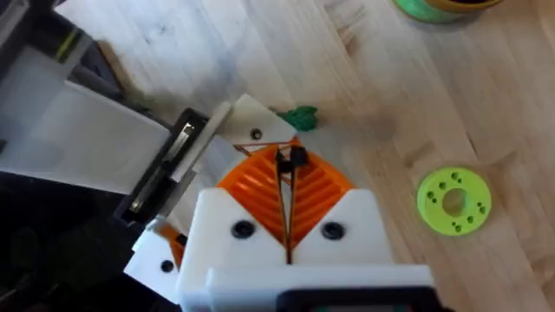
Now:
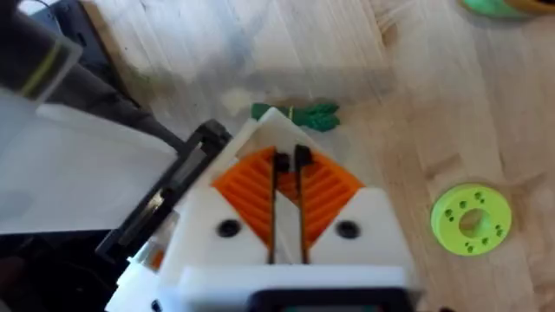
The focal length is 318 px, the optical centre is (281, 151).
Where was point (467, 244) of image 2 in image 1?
[454, 224]
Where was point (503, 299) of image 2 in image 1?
[502, 280]
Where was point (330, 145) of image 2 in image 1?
[314, 142]
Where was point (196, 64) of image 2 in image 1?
[191, 85]
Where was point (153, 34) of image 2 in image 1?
[155, 63]
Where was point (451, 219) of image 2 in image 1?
[434, 200]
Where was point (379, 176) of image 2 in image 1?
[362, 168]
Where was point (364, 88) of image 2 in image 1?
[337, 91]
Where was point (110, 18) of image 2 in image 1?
[120, 52]
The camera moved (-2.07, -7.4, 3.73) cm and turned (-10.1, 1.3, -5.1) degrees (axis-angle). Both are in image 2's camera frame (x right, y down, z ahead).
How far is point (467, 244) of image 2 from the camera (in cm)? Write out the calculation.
In image 1: (454, 224)
Lens distortion: small
With the camera's turn undone = (454, 224) rotated by (10.1, -1.3, 5.1) degrees = (436, 180)
Disparity in y = 180 - 244 = -64 px
Pixels from centre = 180 - 151 = 29 px
Depth = (focal length * move down - pixels from centre * move ahead) / disparity = (318 * (-7.4) - 29 * 3.73) / (-64) = (-2353.2 - 108.17) / (-64) = -2461.37 / (-64) = 38.5 cm
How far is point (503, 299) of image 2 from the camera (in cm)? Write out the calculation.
In image 1: (502, 280)
Lens distortion: small
With the camera's turn undone = (502, 280) rotated by (10.1, -1.3, 5.1) degrees = (470, 234)
Disparity in y = 234 - 299 = -65 px
Pixels from centre = 234 - 151 = 83 px
Depth = (focal length * move down - pixels from centre * move ahead) / disparity = (318 * (-7.4) - 83 * 3.73) / (-65) = (-2353.2 - 309.59) / (-65) = -2662.79 / (-65) = 41.0 cm
